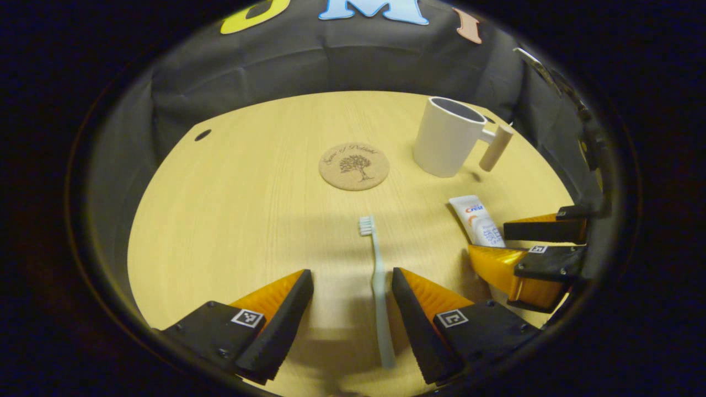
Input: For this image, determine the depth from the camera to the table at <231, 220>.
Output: 18.0 cm
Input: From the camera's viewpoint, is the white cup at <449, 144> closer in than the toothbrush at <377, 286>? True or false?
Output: false
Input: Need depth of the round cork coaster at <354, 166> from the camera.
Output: 23.0 cm
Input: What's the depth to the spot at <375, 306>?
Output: 13.4 cm
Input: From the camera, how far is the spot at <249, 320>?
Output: 5.7 cm
